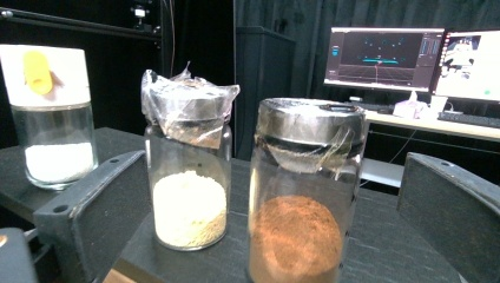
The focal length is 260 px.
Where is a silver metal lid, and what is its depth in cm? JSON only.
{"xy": [302, 120], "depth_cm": 10.9}
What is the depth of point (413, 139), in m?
1.593
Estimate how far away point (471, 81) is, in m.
1.350
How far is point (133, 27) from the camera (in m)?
1.261
